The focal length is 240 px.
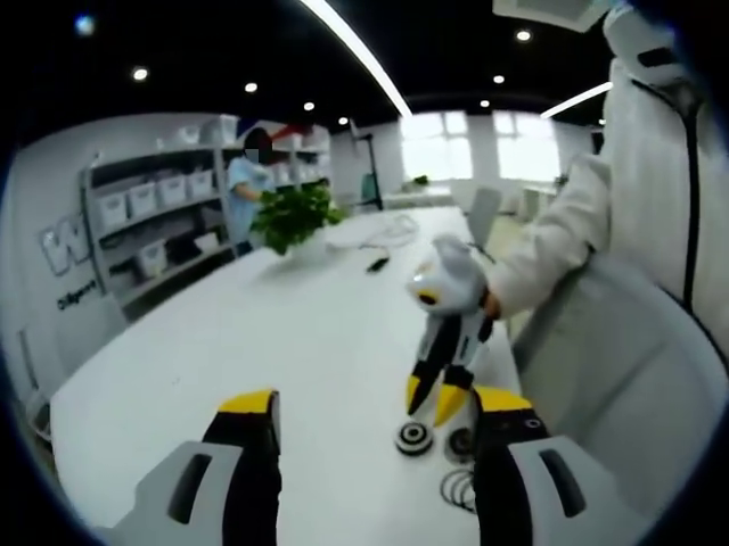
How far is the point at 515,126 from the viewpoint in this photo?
140.62 inches

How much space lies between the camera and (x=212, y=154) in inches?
75.77

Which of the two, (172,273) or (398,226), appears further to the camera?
(172,273)

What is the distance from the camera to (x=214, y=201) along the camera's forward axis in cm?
230.6

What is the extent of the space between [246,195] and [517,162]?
4.85 meters

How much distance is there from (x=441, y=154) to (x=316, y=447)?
5.12 m

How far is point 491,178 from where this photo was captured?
4.15 meters

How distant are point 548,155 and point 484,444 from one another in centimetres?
566.6

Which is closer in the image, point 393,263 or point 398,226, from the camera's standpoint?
point 393,263

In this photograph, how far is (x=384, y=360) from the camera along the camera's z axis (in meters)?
0.37

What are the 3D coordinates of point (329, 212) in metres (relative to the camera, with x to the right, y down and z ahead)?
(-0.143, -0.236, 0.824)

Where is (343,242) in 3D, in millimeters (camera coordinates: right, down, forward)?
(-127, -171, 1132)

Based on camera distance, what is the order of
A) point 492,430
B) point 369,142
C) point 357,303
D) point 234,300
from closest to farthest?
point 492,430 → point 357,303 → point 234,300 → point 369,142

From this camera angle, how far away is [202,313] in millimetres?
621

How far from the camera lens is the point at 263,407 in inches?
3.38

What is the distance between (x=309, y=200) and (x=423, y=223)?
71.6 cm

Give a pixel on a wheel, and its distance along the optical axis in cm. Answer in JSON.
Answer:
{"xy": [414, 438], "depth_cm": 21.4}

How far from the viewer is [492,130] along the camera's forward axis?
12.394 feet

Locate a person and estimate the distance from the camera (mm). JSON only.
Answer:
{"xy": [245, 188], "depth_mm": 1484}
